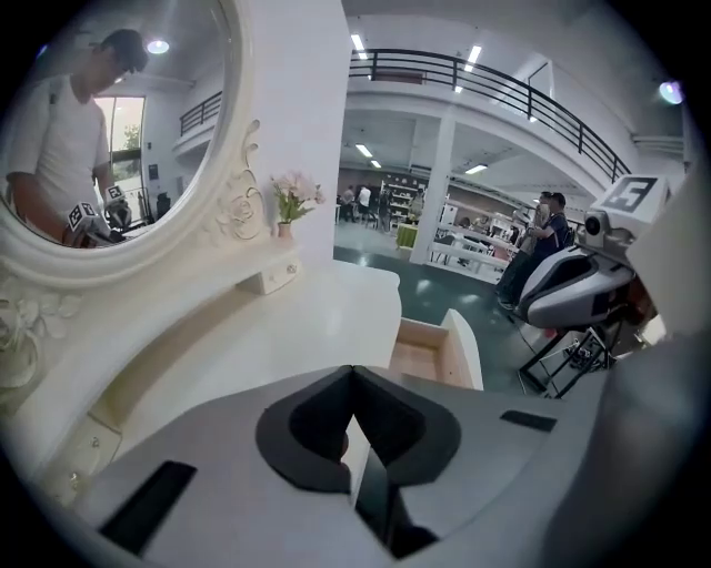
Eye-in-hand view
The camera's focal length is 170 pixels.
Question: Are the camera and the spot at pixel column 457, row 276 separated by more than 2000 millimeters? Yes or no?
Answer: Yes.

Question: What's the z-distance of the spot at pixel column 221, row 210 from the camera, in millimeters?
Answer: I'd estimate 294 millimeters.

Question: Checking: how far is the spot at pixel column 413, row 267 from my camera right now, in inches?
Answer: Roughly 110 inches.

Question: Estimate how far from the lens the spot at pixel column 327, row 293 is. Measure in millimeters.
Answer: It's roughly 415 millimeters from the lens.

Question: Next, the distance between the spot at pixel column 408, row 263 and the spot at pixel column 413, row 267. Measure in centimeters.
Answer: The distance is about 18 centimeters.

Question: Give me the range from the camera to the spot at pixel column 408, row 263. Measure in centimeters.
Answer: Depth: 293 centimeters.

